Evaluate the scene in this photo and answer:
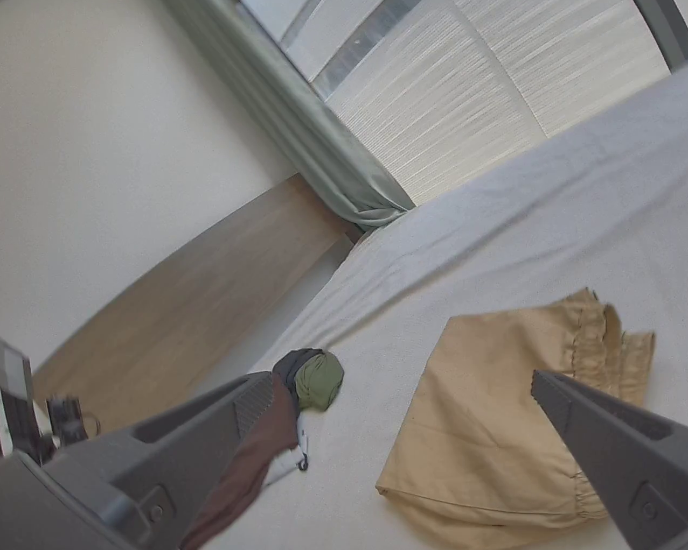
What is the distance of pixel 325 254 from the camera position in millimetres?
1349

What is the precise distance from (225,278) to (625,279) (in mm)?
1131

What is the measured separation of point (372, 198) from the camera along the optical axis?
1.304 meters

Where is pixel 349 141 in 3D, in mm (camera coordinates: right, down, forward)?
(12, -611, 1205)

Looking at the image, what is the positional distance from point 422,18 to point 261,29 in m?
0.832

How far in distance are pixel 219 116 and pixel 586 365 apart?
161.4 cm

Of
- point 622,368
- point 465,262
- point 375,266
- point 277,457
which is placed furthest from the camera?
point 375,266

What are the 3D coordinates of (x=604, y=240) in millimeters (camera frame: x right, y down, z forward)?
(353, -37, 276)

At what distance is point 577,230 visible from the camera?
0.333 meters

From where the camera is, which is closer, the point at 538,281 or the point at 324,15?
the point at 538,281

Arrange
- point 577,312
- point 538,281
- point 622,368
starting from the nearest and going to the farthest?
point 622,368
point 577,312
point 538,281

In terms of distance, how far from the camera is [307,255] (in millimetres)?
1278

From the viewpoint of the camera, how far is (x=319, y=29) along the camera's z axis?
1022 mm

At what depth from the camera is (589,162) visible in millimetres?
428

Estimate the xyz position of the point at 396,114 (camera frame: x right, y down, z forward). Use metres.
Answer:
(0.217, -0.716, 1.104)

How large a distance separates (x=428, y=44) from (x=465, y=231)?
833 mm

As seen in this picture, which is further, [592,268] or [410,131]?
[410,131]

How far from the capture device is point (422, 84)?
0.964 meters

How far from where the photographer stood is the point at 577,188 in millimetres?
402

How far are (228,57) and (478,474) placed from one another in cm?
171.7

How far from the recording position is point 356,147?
1.214m

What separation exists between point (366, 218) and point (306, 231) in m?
0.293

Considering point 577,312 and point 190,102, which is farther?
point 190,102
